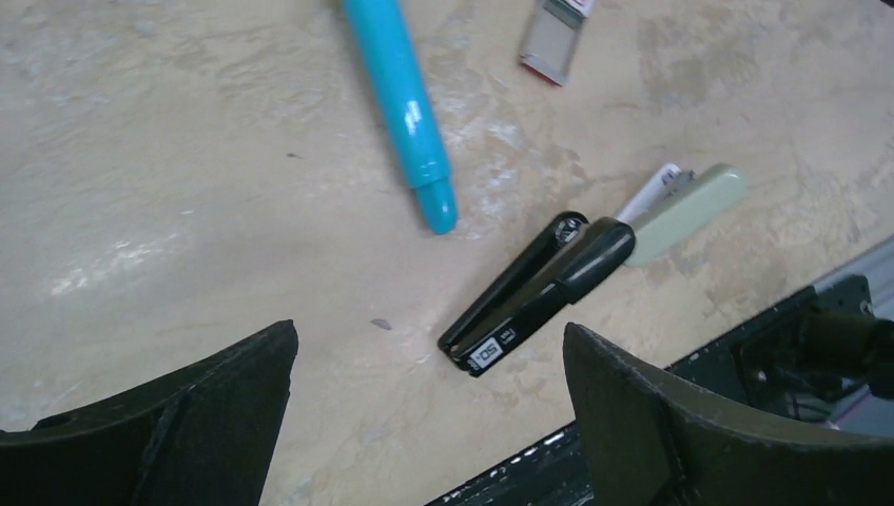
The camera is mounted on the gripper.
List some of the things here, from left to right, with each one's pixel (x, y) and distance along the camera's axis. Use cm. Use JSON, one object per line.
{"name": "blue marker", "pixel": [383, 38], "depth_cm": 27.0}
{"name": "black stapler", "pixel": [571, 255], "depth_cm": 30.1}
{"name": "pale green plastic object", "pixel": [669, 221], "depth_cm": 33.1}

